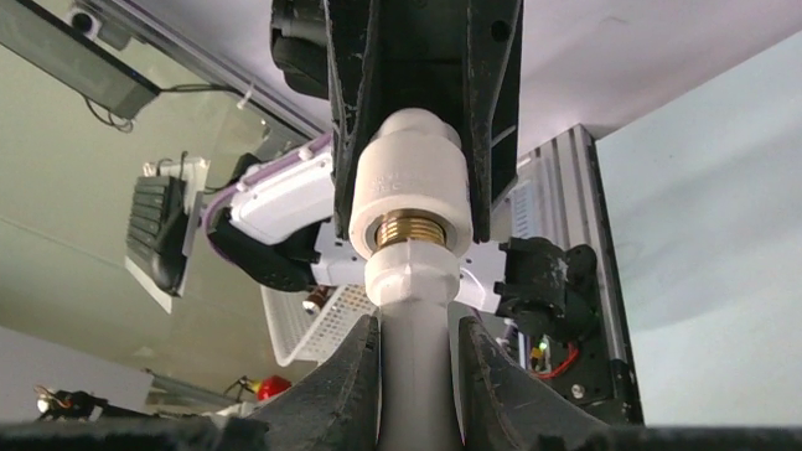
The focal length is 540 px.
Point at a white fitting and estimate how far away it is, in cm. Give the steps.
Location: (410, 177)
Endpoints: (356, 184), (467, 181)
Size in pixels = √((467 − 356)² + (184 − 181)²) = 111 px
Physical size ≈ 3.4 cm
Depth = focal length × physical size / size in pixels = 540 × 3.4 / 111 = 16.5 cm
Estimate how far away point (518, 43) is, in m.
0.21
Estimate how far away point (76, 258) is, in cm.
157.0
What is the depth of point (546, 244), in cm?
55.0
